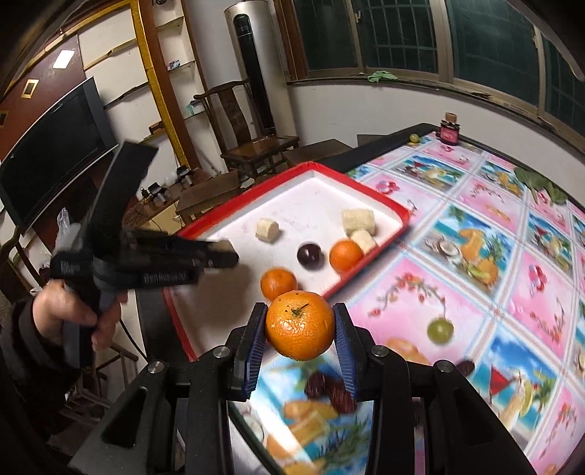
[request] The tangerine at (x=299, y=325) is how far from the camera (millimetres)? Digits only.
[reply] 97
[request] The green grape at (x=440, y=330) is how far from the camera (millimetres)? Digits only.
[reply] 164
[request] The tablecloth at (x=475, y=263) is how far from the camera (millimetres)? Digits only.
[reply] 219
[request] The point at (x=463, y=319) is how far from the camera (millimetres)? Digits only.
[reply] 179
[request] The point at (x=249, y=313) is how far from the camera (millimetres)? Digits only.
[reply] 227
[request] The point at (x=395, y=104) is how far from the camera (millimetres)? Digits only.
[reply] 1141
